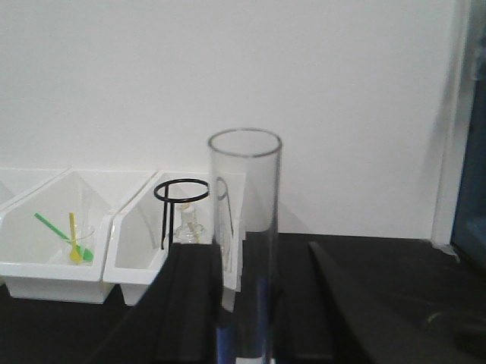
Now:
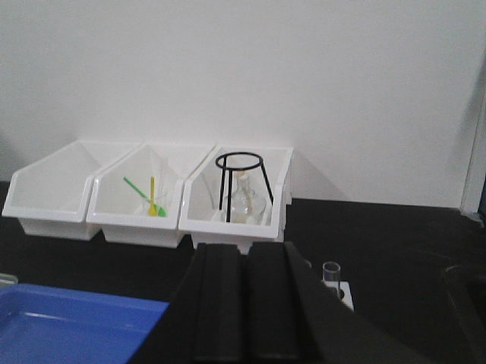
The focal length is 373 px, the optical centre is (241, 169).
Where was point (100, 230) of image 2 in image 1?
[3, 283]
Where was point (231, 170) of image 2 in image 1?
[172, 202]
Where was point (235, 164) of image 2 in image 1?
[179, 194]
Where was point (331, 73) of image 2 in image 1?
[288, 89]
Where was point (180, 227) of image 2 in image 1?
[105, 279]
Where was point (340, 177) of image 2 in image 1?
[301, 206]
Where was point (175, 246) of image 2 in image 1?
[100, 300]
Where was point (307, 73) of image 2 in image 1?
[262, 88]
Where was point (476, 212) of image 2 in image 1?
[449, 244]
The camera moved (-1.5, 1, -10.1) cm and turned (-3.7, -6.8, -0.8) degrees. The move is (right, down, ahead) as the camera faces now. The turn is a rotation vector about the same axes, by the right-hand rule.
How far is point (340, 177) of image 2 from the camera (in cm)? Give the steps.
In image 1: (301, 206)
Lens distortion: small
Corrected for the turn = (301, 206) rotated by (3.7, 6.8, 0.8) degrees = (347, 184)
Disparity in x = 347 - 340 = 7 px, too small to triangulate
Depth ~ 74.0 cm
